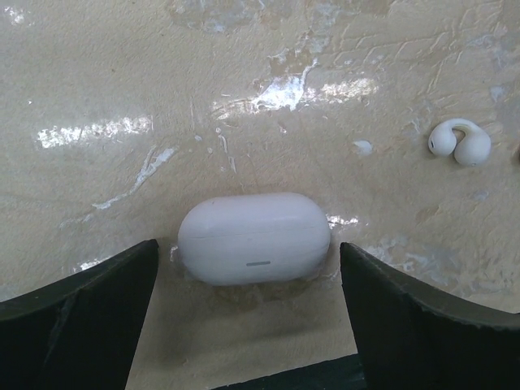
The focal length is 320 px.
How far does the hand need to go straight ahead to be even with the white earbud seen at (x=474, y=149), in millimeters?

35 mm

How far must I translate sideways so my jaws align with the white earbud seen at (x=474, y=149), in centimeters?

Right by 10.8 cm

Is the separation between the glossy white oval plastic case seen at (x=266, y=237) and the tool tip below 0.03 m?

Yes

